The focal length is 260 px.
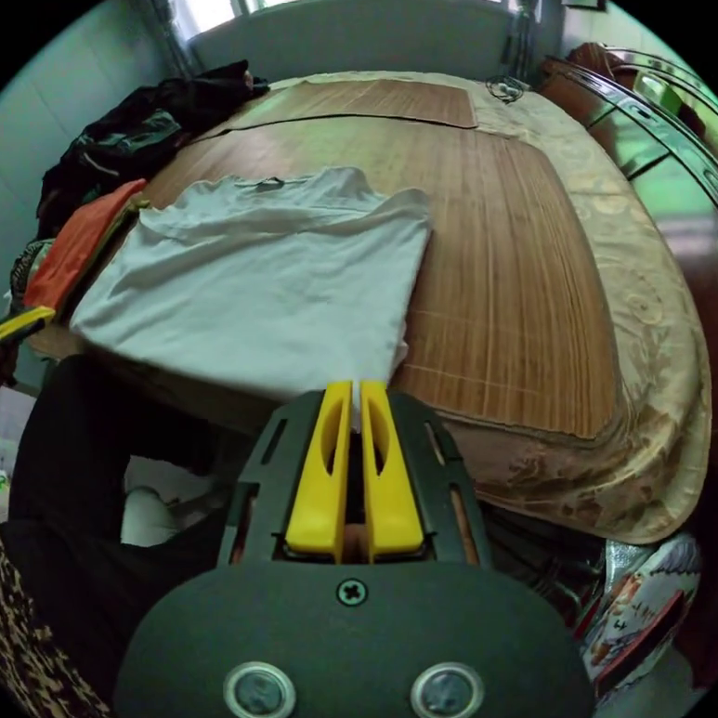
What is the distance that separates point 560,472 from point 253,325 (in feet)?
1.29

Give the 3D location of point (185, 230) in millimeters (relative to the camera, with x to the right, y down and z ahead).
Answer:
(-303, -237, 374)

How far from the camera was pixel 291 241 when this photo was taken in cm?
34.3

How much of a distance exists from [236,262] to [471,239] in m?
0.33

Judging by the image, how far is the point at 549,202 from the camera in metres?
0.37

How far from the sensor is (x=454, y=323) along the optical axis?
275 mm

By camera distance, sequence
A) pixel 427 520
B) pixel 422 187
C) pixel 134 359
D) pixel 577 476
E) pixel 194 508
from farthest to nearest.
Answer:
1. pixel 194 508
2. pixel 422 187
3. pixel 134 359
4. pixel 577 476
5. pixel 427 520

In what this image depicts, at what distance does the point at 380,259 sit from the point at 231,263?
208 millimetres

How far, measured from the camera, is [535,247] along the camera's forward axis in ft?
1.04

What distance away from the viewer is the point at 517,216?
0.35 m

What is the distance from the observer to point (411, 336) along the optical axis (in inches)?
10.81

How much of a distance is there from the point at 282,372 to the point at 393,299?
0.461 ft

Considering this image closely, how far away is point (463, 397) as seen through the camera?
0.786 ft

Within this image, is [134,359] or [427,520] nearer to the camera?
[427,520]

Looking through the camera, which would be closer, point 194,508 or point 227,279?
point 227,279

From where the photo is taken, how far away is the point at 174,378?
0.31 meters

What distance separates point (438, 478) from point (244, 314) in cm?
29.0

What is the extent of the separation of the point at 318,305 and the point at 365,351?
0.09 metres

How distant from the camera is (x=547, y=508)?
233 mm

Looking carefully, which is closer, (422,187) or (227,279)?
(227,279)

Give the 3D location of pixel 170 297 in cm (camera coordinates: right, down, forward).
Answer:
(-27.9, -10.0, 32.5)

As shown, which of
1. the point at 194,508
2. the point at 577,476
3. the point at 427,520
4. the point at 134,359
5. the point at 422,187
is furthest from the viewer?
the point at 194,508

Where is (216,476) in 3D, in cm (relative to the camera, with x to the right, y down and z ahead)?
(-48.3, 38.1, 73.0)
